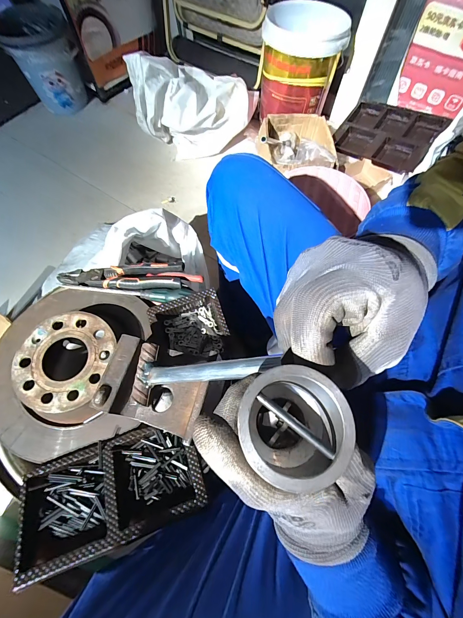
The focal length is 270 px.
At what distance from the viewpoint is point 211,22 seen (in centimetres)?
104.2

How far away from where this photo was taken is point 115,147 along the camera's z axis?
113.3cm

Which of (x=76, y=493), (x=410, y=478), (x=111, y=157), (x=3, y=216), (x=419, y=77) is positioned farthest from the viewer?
(x=111, y=157)

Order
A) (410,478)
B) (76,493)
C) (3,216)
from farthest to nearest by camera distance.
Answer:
(3,216)
(76,493)
(410,478)

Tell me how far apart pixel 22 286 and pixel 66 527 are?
2.519 feet

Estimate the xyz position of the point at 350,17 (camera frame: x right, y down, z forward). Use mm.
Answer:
(416, -1022, 944)

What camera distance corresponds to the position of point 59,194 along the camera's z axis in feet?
3.210

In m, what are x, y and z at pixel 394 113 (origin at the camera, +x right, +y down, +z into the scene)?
(0.546, -0.655, 0.900)

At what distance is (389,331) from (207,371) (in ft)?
0.609

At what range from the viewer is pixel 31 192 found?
97.2 cm

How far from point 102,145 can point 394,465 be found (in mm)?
1381

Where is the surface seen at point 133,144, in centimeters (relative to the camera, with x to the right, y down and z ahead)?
(-41.5, -70.1, 114.6)

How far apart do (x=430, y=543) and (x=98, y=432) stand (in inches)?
15.06

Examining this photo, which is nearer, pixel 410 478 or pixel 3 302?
pixel 410 478

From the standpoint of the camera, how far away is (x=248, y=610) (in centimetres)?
23.2

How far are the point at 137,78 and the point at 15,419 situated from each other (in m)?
1.003

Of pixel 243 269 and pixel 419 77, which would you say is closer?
pixel 243 269

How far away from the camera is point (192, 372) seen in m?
0.295

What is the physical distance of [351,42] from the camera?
2.541 ft

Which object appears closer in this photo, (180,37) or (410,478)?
(410,478)

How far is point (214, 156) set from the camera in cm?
109.3

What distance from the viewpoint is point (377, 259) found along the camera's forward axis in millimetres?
131

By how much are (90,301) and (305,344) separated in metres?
0.439
